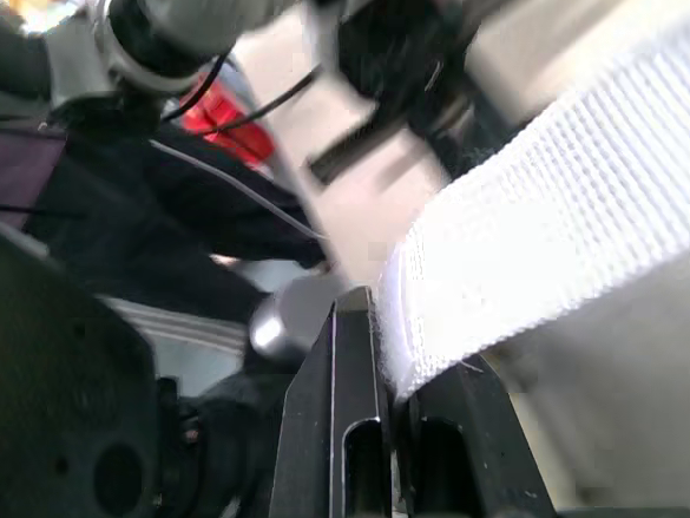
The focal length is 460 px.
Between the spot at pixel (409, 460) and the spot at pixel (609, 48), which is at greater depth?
spot at pixel (609, 48)
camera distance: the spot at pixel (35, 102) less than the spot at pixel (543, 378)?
Nope.
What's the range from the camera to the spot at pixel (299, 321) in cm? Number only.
38.6
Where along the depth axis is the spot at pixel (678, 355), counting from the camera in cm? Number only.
11.7
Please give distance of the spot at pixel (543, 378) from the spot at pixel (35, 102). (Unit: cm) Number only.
27.4
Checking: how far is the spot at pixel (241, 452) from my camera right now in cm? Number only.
28.7
